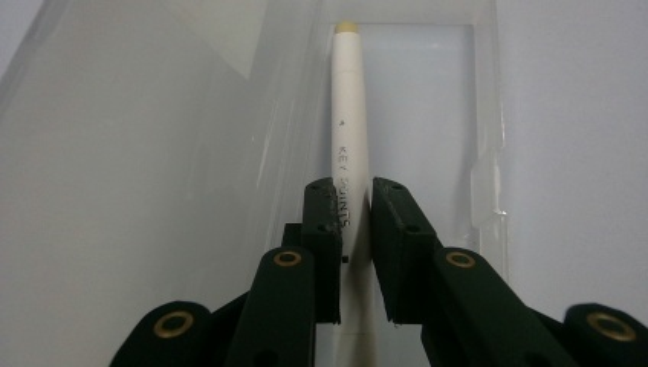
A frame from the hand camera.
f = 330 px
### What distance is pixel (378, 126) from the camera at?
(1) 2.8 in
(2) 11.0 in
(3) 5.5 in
3

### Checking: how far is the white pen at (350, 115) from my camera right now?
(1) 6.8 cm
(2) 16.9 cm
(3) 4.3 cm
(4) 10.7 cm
4

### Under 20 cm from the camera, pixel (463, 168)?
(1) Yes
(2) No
1

